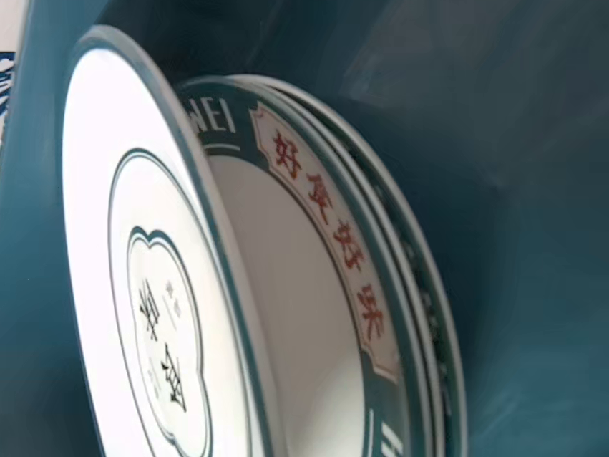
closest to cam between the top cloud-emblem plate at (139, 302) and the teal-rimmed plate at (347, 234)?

The teal-rimmed plate

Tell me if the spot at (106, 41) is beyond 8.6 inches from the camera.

No

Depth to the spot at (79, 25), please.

6.2 inches

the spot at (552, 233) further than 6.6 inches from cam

No

